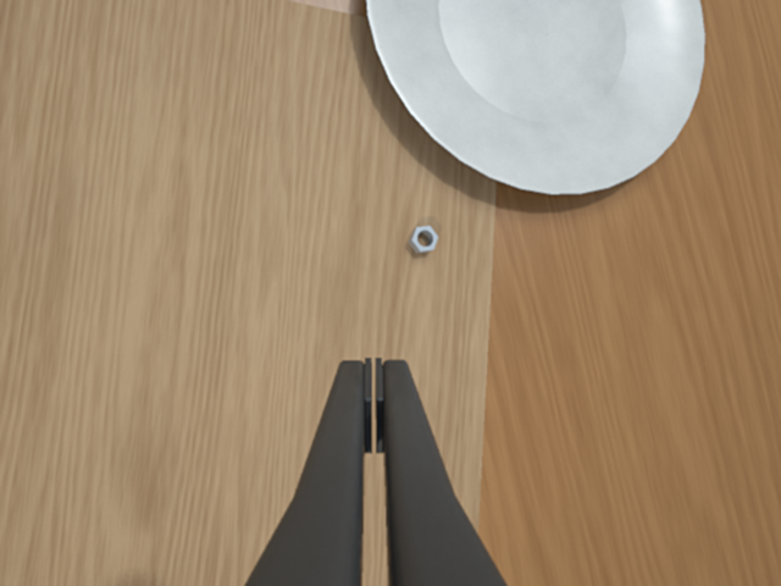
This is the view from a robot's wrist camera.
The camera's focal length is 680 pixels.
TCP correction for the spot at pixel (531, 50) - Right: 9.2 centimeters, up: 8.9 centimeters.
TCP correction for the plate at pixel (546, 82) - Right: 10.0 centimeters, up: 7.1 centimeters.
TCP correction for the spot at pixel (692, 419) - Right: 18.7 centimeters, down: 11.8 centimeters.
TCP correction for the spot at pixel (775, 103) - Right: 26.1 centimeters, up: 5.8 centimeters.
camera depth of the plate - 39.0 centimeters.
